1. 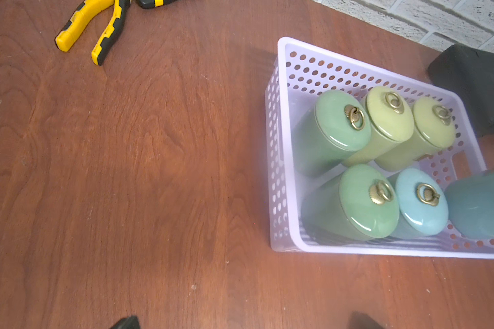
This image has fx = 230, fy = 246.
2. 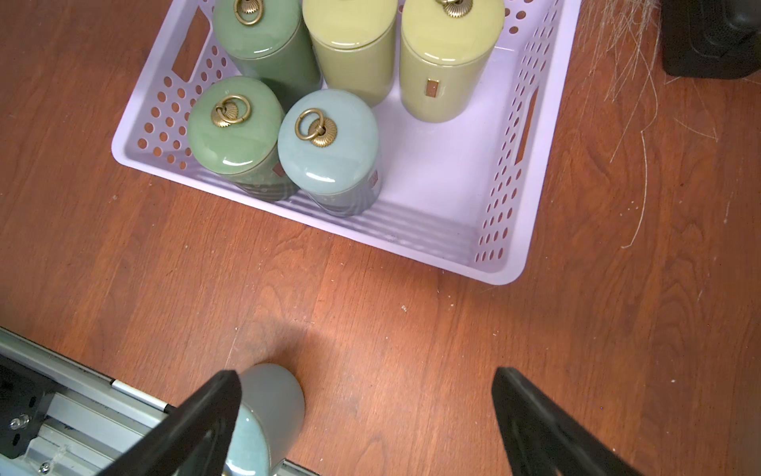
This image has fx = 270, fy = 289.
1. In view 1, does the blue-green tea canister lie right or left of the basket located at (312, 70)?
Right.
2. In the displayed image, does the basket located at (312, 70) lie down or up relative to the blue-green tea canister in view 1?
Up.
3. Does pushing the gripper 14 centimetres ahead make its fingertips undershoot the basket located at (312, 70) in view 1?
Yes.
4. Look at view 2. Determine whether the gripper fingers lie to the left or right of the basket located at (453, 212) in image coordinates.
Left.
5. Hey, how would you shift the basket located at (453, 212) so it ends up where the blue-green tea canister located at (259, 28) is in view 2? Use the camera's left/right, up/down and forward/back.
Left 17.5 centimetres; up 13.7 centimetres; back 5.1 centimetres.
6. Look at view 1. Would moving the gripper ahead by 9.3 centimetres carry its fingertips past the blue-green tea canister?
No.
